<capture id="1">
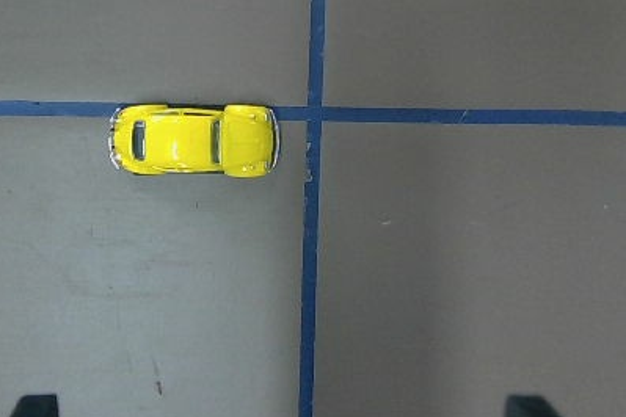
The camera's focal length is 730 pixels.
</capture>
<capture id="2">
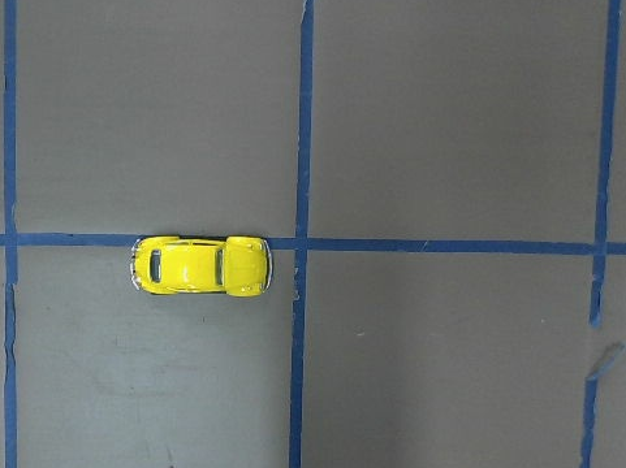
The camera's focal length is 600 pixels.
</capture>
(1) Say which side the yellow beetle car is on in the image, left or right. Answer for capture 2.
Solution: Left.
